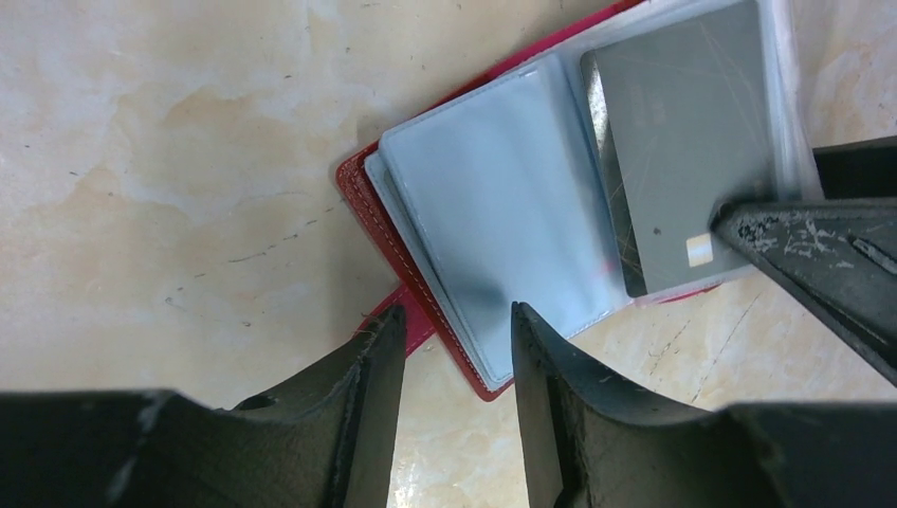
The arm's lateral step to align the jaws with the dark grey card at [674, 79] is 2.7 inches right.
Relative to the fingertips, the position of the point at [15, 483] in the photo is lower.
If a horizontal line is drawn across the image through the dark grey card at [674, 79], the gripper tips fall below it.
